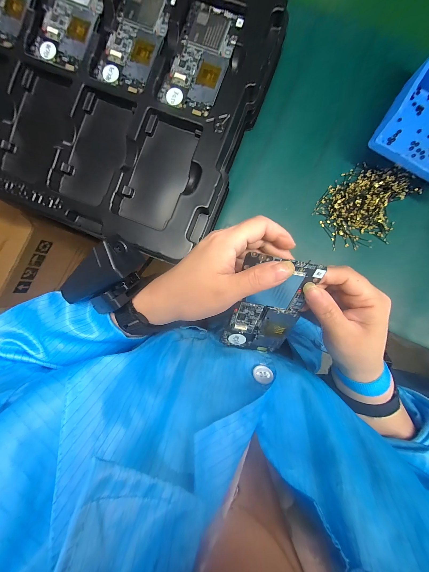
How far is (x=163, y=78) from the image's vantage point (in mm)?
241

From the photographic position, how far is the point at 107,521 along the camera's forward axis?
8.8 centimetres

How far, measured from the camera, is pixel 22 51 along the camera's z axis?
24.4cm

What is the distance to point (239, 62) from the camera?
0.236 meters

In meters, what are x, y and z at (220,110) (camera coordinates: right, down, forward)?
(0.007, -0.204, 0.233)

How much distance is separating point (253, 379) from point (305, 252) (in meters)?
0.192

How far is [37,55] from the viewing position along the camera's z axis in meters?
0.248

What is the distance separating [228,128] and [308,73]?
0.157m

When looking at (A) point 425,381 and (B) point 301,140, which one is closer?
(B) point 301,140

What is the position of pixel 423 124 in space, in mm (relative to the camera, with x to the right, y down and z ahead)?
(274, -211, 264)

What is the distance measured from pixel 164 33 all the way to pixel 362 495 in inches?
19.16

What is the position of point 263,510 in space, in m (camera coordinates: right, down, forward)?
(0.035, 0.159, 0.142)

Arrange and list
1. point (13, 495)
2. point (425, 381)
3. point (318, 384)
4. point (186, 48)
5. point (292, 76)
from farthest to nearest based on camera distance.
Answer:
point (425, 381) > point (292, 76) > point (186, 48) > point (318, 384) > point (13, 495)

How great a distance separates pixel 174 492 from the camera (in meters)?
0.114

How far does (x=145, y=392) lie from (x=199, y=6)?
0.427 m

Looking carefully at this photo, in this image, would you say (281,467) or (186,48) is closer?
(281,467)

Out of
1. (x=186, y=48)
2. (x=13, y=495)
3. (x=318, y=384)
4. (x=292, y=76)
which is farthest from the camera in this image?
(x=292, y=76)

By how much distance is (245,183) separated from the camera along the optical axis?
0.285 meters

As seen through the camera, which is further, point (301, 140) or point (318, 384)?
point (301, 140)

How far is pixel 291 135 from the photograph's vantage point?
0.278 metres

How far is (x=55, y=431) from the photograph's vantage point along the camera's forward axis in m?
0.111

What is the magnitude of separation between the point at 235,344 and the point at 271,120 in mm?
305

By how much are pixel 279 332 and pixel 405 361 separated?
0.791 meters
